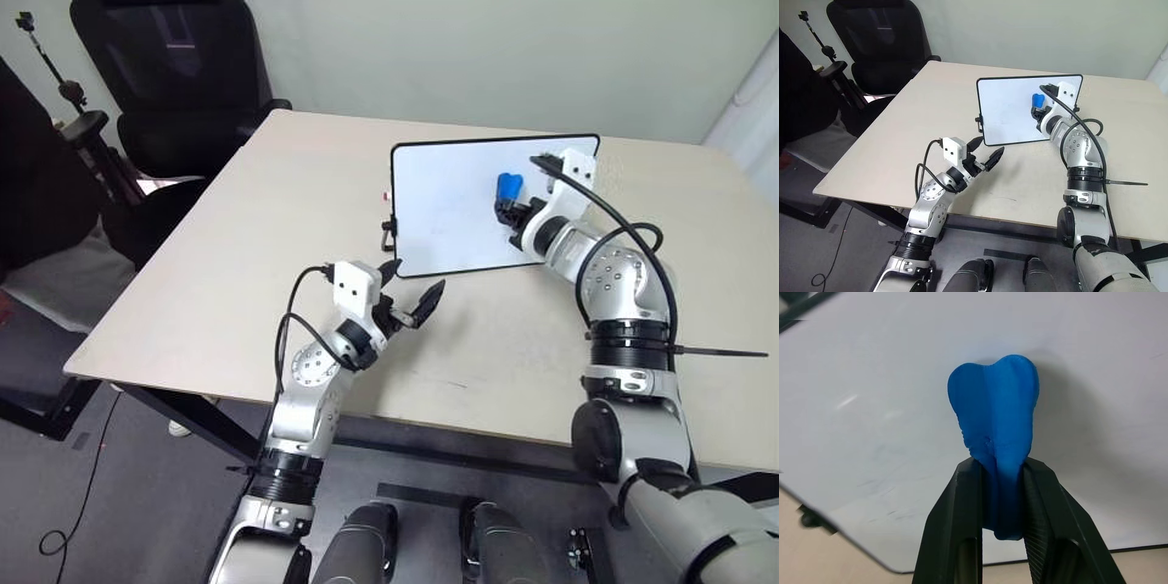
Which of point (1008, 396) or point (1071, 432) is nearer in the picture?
point (1008, 396)

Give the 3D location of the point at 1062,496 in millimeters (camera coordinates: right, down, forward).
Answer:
(26, 17, 69)

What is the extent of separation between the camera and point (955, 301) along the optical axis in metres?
0.083

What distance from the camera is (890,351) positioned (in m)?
0.095

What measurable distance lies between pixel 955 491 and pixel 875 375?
0.064 meters

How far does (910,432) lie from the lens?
0.119 meters

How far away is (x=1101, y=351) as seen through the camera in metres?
0.087

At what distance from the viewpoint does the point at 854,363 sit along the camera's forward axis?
0.100m

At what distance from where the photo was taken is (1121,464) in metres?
0.116

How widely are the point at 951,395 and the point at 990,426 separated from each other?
19 mm

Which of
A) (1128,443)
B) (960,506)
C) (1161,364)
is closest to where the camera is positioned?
(960,506)

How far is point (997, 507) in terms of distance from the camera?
3.26 inches

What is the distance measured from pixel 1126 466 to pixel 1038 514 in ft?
0.252

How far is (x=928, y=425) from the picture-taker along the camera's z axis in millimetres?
114

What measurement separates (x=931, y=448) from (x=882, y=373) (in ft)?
0.141

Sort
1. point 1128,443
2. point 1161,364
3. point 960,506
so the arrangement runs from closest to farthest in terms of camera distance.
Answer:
point 960,506 → point 1161,364 → point 1128,443

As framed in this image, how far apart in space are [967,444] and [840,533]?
164 mm

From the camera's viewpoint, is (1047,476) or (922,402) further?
(922,402)

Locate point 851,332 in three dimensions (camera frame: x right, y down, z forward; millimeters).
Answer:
(-46, -41, 92)

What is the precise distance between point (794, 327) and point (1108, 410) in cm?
13.2

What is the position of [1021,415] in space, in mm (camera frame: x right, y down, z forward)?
(18, -8, 83)

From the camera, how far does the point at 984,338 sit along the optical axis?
0.091 m
